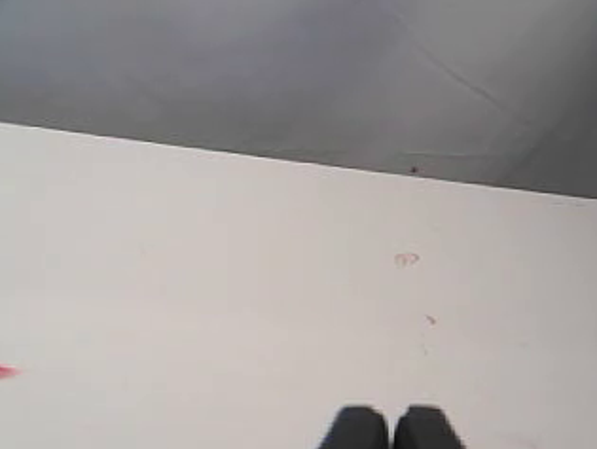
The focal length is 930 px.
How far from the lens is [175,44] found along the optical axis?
0.972m

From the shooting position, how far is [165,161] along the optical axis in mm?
679

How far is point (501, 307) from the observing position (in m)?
0.545

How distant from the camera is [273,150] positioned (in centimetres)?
101.6

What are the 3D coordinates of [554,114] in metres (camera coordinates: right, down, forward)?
(0.270, -0.117, 0.976)

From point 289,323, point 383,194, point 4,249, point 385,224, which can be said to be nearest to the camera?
point 289,323

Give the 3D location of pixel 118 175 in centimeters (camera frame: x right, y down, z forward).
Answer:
(-12.2, -3.3, 65.3)

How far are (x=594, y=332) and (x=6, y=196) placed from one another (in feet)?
1.219

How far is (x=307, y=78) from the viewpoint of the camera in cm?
97.9

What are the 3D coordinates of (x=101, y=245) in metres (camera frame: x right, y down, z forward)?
(-0.116, 0.013, 0.566)

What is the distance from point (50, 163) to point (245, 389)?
10.79 inches

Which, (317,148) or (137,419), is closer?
(137,419)

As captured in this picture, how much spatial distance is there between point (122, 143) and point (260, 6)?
309 millimetres

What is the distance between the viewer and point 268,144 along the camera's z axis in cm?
101.5

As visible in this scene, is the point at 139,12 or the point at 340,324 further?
the point at 139,12

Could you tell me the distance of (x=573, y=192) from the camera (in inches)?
39.84

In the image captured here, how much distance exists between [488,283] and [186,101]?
0.514m

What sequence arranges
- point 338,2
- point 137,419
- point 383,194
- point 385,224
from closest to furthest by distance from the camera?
point 137,419 → point 385,224 → point 383,194 → point 338,2

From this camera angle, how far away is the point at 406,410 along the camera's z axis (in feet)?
1.484

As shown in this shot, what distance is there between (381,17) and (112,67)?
0.280 metres

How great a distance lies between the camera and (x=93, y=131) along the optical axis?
1.020m

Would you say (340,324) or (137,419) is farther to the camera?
(340,324)

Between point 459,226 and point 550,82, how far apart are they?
390 mm
